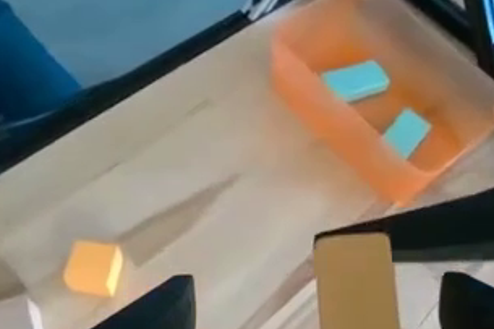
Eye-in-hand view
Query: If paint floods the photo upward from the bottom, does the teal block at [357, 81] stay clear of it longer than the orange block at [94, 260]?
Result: yes
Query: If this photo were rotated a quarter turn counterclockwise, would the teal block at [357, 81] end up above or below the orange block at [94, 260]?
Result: above
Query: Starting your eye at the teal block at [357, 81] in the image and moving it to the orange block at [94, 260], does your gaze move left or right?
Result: left
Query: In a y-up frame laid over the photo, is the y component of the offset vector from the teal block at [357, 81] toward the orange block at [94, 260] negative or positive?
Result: negative
